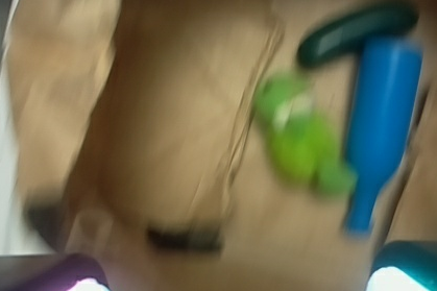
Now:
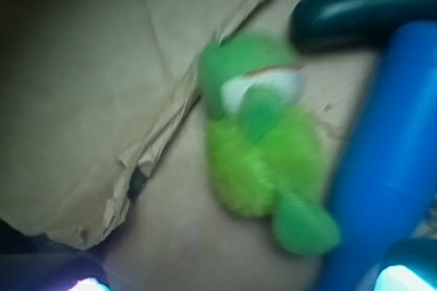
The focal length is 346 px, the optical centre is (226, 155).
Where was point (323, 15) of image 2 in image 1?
[318, 52]
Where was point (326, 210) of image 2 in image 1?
[346, 160]
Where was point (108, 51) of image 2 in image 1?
[188, 100]
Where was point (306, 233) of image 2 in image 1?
[339, 179]
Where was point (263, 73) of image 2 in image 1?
[294, 98]
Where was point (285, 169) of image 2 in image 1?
[320, 148]
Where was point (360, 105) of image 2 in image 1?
[352, 93]
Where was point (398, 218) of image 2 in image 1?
[388, 157]
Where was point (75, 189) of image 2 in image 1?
[196, 189]
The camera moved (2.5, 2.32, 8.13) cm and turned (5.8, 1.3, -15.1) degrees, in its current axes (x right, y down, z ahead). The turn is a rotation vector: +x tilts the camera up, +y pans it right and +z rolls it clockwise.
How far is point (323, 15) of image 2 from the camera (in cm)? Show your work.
In image 1: (318, 52)
Lens distortion: small
Corrected for the turn = (318, 52) rotated by (-5.8, -1.3, 15.1) degrees = (326, 115)
Shift in y = 115 − 15 = 100 px
Pixels from centre = 115 − 155 = -40 px
Depth = (focal length × move down − pixels from centre × move ahead) ÷ shift = (346 × 2.32 − (-40) × 8.13) ÷ 100 = (802.72 − (-325.2)) ÷ 100 = 1127.92 ÷ 100 = 11.3 cm
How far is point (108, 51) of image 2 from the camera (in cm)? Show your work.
In image 1: (188, 100)
Lens distortion: small
Corrected for the turn = (188, 100) rotated by (-5.8, -1.3, 15.1) degrees = (192, 126)
Shift in x = 192 − 108 = 84 px
Pixels from centre = 192 − 226 = -34 px
Depth = (focal length × move right − pixels from centre × move ahead) ÷ shift = (346 × 2.5 − (-34) × 8.13) ÷ 84 = (865 − (-276.42)) ÷ 84 = 1141.42 ÷ 84 = 13.6 cm
